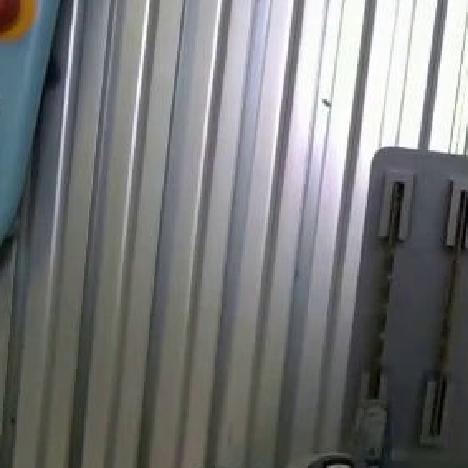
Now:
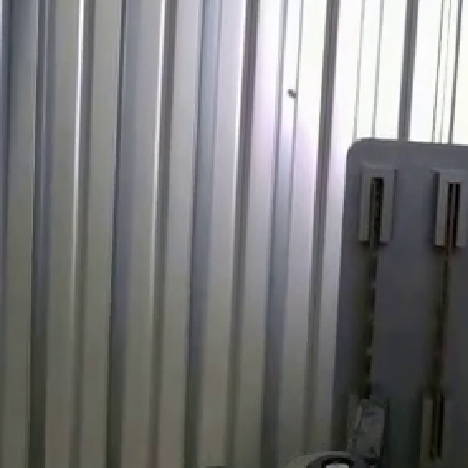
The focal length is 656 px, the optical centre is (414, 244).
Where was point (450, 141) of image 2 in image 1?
[465, 153]
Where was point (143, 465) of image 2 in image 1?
[173, 426]
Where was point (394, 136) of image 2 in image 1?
[415, 146]
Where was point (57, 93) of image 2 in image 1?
[119, 91]
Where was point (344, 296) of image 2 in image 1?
[362, 286]
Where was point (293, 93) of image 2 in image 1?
[327, 102]
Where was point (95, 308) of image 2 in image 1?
[140, 283]
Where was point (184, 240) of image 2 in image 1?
[223, 228]
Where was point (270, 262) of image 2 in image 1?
[298, 251]
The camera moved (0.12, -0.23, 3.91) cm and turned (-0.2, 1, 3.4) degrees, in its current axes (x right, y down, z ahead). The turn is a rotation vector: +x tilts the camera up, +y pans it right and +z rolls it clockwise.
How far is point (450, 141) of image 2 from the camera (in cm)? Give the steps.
In image 1: (465, 153)
Lens distortion: small
Without the rotation = (465, 153) rotated by (0.2, -1, -3.4) degrees = (448, 148)
Parallax in y = 148 - 141 = 7 px, too small to triangulate
Depth by eye: about 33.3 cm
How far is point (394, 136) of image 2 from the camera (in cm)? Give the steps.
In image 1: (415, 146)
Lens distortion: small
Without the rotation = (415, 146) rotated by (0.2, -1, -3.4) degrees = (398, 144)
Parallax in y = 144 - 136 = 8 px, too small to triangulate
Depth by eye: about 33.3 cm
